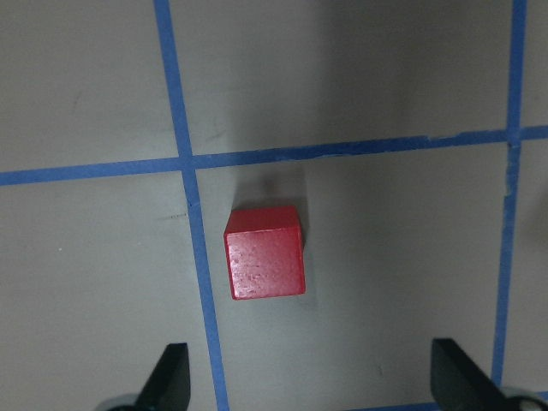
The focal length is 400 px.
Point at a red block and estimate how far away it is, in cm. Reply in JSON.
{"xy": [263, 237], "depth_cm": 22.0}
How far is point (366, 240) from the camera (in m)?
0.277
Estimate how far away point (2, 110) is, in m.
0.238
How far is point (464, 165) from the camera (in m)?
0.262
